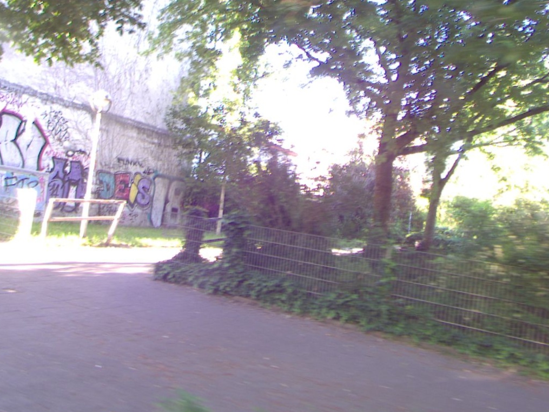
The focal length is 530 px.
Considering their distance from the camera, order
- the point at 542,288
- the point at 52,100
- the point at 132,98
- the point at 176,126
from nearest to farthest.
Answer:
the point at 542,288, the point at 52,100, the point at 132,98, the point at 176,126

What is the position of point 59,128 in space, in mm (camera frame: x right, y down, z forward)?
(-7245, -2508, 17437)

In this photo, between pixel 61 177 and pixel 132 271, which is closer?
pixel 132 271

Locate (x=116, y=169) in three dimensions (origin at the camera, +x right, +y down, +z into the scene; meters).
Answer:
(-6.04, -1.33, 19.83)

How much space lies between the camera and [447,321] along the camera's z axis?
756cm

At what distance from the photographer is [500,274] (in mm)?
6775

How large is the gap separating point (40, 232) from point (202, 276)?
583 centimetres

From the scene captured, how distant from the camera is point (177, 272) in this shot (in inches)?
357

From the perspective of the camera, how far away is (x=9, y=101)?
1570 cm

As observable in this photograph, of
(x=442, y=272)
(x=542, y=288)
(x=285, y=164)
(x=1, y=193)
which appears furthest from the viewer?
(x=1, y=193)

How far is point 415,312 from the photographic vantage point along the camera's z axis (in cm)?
718

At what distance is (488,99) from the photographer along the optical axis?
42.2 ft

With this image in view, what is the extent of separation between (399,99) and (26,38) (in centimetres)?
754

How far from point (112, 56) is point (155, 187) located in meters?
5.38

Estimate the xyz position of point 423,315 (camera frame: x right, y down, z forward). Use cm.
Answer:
(191, 136, 714)

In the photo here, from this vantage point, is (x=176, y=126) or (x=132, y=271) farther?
(x=176, y=126)

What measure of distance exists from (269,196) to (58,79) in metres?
11.4

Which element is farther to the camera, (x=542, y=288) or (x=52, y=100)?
(x=52, y=100)

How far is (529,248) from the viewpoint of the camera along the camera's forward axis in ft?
22.2

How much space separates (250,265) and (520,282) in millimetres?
4056

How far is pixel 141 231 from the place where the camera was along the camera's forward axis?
19.1m

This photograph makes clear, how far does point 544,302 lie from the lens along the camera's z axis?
652 cm

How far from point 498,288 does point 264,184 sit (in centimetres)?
396
